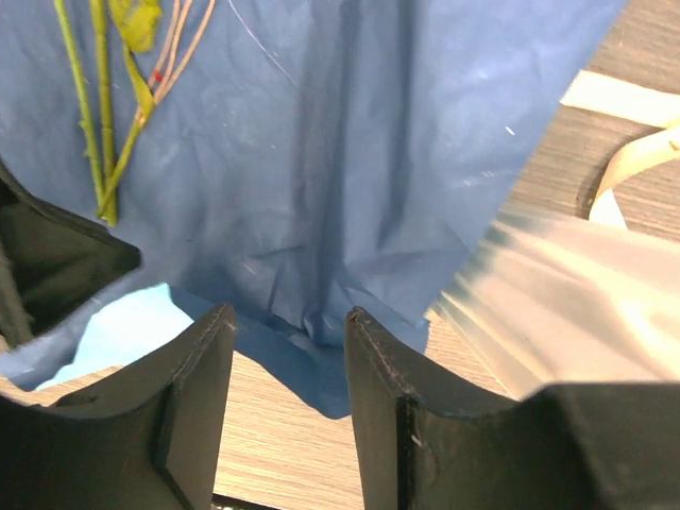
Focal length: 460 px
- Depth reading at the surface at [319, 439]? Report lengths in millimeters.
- I'd estimate 343mm.
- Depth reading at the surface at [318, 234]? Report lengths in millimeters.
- I'd estimate 308mm.
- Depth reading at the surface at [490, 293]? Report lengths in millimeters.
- I'd estimate 189mm.
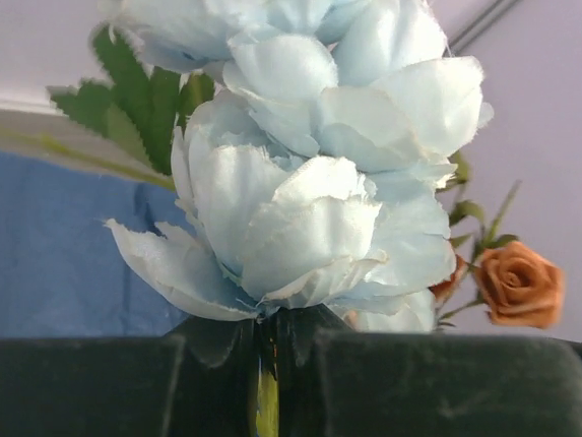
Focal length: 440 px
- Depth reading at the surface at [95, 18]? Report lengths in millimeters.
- I'd estimate 532mm.
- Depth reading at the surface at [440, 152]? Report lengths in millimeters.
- I'd estimate 96mm.
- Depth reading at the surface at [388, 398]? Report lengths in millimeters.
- I'd estimate 31mm.
